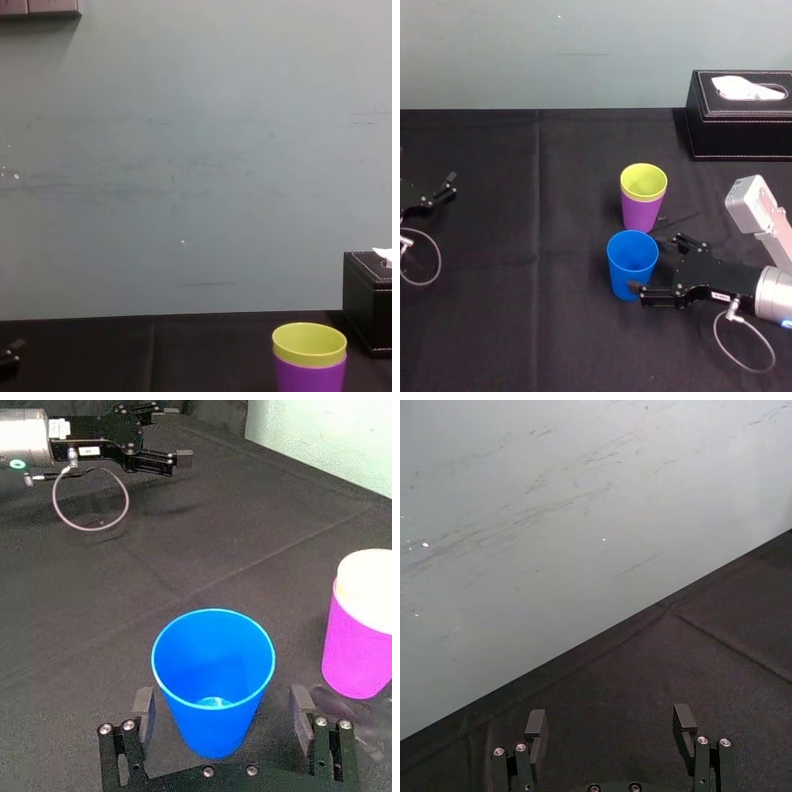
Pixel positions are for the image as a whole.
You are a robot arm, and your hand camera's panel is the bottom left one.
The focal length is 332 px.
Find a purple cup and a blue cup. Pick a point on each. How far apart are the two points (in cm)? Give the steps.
Purple cup: pixel (365, 653), depth: about 19.7 cm
Blue cup: pixel (214, 670), depth: about 22.4 cm
Difference in the image plane: about 9.1 cm
Depth difference = 22.4 - 19.7 = 2.7 cm
Distance = sqrt(difference in the image plane^2 + depth difference^2) = sqrt(9.1^2 + 2.7^2) = 9.5 cm
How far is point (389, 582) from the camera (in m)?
0.193
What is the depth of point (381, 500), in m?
0.453
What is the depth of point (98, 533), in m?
0.411
